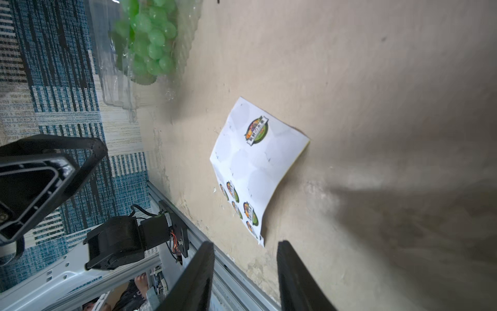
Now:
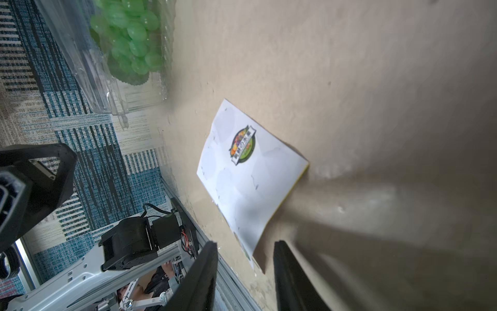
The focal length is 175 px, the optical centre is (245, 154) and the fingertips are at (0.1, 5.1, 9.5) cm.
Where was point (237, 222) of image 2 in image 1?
[250, 191]
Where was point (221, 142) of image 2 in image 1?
[237, 129]
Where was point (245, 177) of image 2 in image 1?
[259, 154]
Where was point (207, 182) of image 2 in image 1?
[220, 164]
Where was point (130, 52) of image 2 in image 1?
[147, 55]
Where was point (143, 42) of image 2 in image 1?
[160, 47]
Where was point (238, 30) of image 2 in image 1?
[259, 45]
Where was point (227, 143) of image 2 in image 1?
[243, 130]
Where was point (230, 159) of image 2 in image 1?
[245, 142]
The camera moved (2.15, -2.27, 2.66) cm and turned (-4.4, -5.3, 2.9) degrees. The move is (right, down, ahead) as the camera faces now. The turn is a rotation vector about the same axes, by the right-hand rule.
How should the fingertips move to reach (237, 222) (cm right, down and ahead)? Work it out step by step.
Match in image 1: (250, 191)
Lens distortion: small
Without the rotation = (250, 191) rotated by (4.4, 5.3, -2.9) degrees = (268, 177)
Shift in y = 177 - 222 = -45 px
Pixels from centre = 177 - 154 = 23 px
Depth = (focal length × move down - pixels from centre × move ahead) / shift = (175 × (-2.27) - 23 × 2.66) / (-45) = (-397.25 - 61.18) / (-45) = -458.43 / (-45) = 10.2 cm
Right of the camera ≈ -0.5 cm
Down from the camera ≈ 3.7 cm
From the fingertips = (right, down, depth) - fingertips = (-0.5, 3.7, 10.2) - (0.1, 5.1, 9.5) = (-0.6, -1.4, 0.7) cm
Between the fingers? maybe
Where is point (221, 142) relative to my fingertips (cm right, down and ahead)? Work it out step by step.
Match in image 1: (237, 129)
Lens distortion: small
Without the rotation = (237, 129) rotated by (4.4, 5.3, -2.9) degrees = (252, 115)
Shift in x = 252 - 221 = 31 px
Pixels from centre = 252 - 245 = 7 px
Depth = (focal length × move right - pixels from centre × move ahead) / shift = (175 × 2.15 - 7 × 2.66) / 31 = (376.25 - 18.62) / 31 = 357.63 / 31 = 11.5 cm
Right of the camera = (x - centre x) × depth / focal length = (221 - 245) × 11.5 / 175 = -1.6 cm
Down from the camera = (y - centre y) × depth / focal length = (142 - 154) × 11.5 / 175 = -0.8 cm
From the fingertips = (right, down, depth) - fingertips = (-1.6, -0.8, 11.5) - (0.1, 5.1, 9.5) = (-1.7, -5.9, 2.0) cm
Between the fingers? no
